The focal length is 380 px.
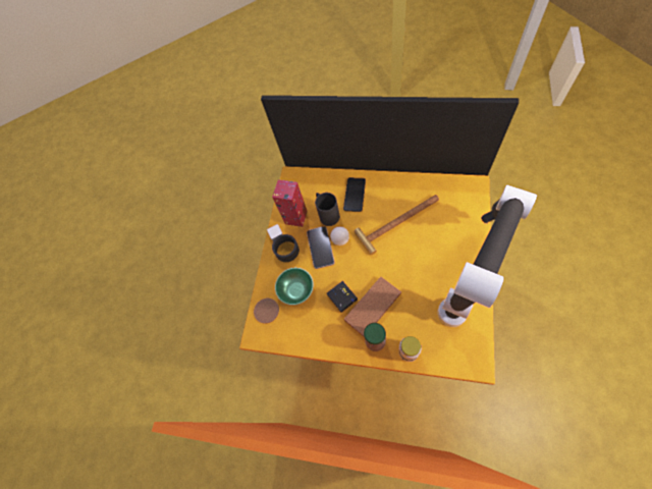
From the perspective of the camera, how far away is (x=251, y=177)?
104.43 inches

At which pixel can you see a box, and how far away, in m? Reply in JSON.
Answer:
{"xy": [341, 296], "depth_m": 1.282}

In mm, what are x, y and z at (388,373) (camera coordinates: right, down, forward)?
(328, 674, 1993)

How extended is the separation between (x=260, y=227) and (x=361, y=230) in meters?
1.222

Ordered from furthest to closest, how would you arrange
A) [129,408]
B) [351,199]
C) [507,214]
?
[129,408] > [351,199] > [507,214]

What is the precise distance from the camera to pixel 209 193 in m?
2.644

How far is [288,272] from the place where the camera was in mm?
1340

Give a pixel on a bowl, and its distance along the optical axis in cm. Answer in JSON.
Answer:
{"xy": [293, 285], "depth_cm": 134.8}

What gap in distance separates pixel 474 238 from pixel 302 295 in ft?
2.087

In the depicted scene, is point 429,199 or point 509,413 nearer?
point 429,199

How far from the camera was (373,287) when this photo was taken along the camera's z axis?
50.61 inches

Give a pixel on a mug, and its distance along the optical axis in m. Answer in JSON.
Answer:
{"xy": [327, 204], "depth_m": 1.436}

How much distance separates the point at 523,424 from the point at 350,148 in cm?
153.1

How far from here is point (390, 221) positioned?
1410 mm

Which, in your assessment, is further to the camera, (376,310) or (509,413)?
(509,413)

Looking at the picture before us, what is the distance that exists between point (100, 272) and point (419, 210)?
214.0cm

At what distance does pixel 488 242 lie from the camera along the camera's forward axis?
83.2cm

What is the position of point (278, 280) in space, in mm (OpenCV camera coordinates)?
(-165, 126, 1325)

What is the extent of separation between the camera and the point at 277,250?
1.421 metres

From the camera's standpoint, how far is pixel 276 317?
1.311 m
